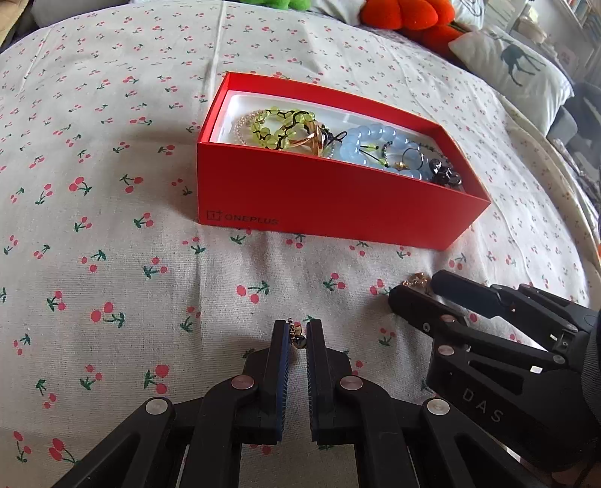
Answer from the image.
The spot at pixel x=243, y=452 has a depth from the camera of 9.3 cm.
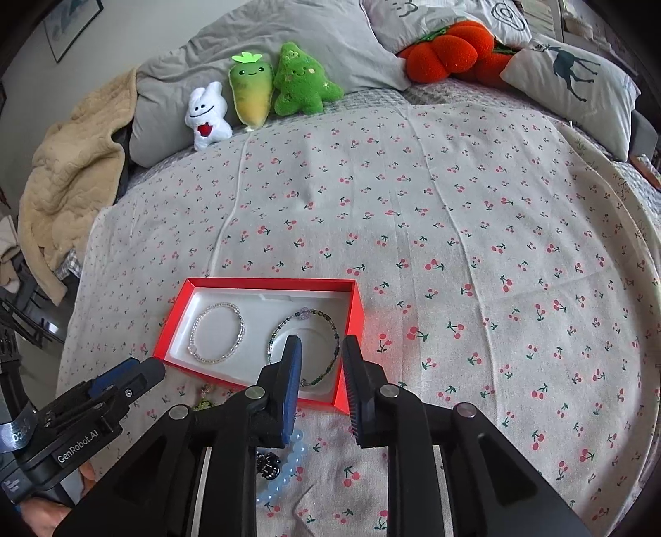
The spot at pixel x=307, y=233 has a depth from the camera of 28.9 cm.
